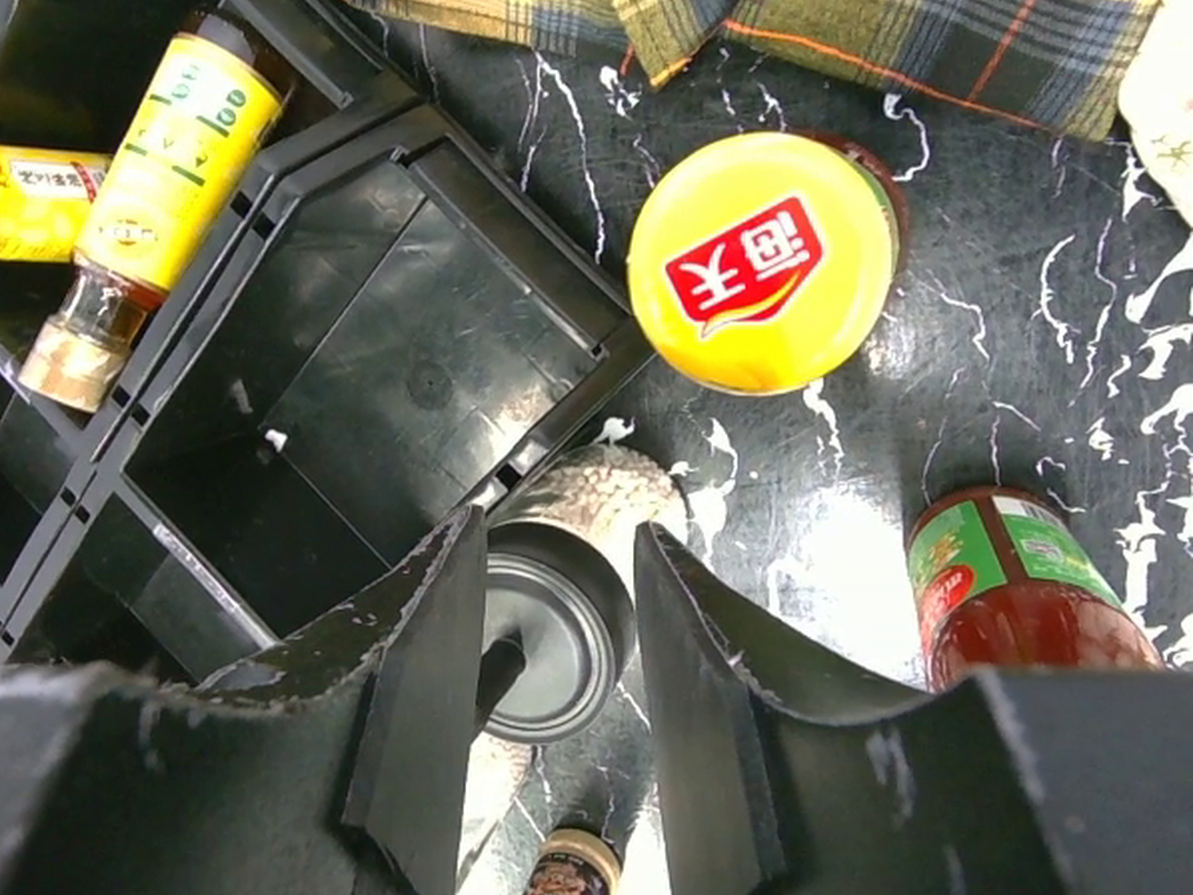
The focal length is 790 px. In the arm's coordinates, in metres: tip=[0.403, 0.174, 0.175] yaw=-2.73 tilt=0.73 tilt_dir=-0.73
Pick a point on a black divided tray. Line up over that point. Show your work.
Black divided tray: at (404, 340)
Going straight down, the gripper lands at: (704, 402)
Offset right in the image ≈ -0.124 m
Offset up in the image ≈ 0.020 m
Image right, in the arm's axes = (cos(yaw), sin(yaw)) = (cos(-2.73), sin(-2.73)) = (-0.916, -0.400)
Image up, in the arm's axes = (-sin(yaw), cos(yaw)) = (0.400, -0.916)
Move = offset right × image right + offset up × image up = -0.124 × (-0.916, -0.400) + 0.020 × (0.400, -0.916) = (0.122, 0.031) m
New position = tip + move = (0.403, 0.174) + (0.122, 0.031) = (0.525, 0.205) m
Distance to move = √(0.122² + 0.031²) = 0.126 m
Lined up before the move (within 0.02 m)? 0.126 ≥ 0.02, so no
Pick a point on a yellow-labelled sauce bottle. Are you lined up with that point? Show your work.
Yellow-labelled sauce bottle: at (218, 94)
Going straight down, the gripper lands at: (704, 402)
Offset right in the image ≈ -0.171 m
Offset up in the image ≈ 0.113 m
Image right, in the arm's axes = (cos(yaw), sin(yaw)) = (cos(-2.73), sin(-2.73)) = (-0.916, -0.400)
Image up, in the arm's axes = (-sin(yaw), cos(yaw)) = (0.400, -0.916)
Move = offset right × image right + offset up × image up = -0.171 × (-0.916, -0.400) + 0.113 × (0.400, -0.916) = (0.202, -0.035) m
New position = tip + move = (0.403, 0.174) + (0.202, -0.035) = (0.605, 0.139) m
Distance to move = √(0.202² + (-0.035)²) = 0.205 m
Lined up (within 0.02 m)? 0.205 ≥ 0.02, so no
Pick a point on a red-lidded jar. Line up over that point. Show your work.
Red-lidded jar: at (1008, 590)
Going straight down, the gripper lands at: (704, 402)
Offset right in the image ≈ 0.094 m
Offset up in the image ≈ -0.030 m
Image right, in the arm's axes = (cos(yaw), sin(yaw)) = (cos(-2.73), sin(-2.73)) = (-0.916, -0.400)
Image up, in the arm's axes = (-sin(yaw), cos(yaw)) = (0.400, -0.916)
Move = offset right × image right + offset up × image up = 0.094 × (-0.916, -0.400) + (-0.030) × (0.400, -0.916) = (-0.098, -0.010) m
New position = tip + move = (0.403, 0.174) + (-0.098, -0.010) = (0.305, 0.164) m
Distance to move = √((-0.098)² + (-0.010)²) = 0.099 m
Lined up before the move (within 0.02 m)? 0.099 ≥ 0.02, so no
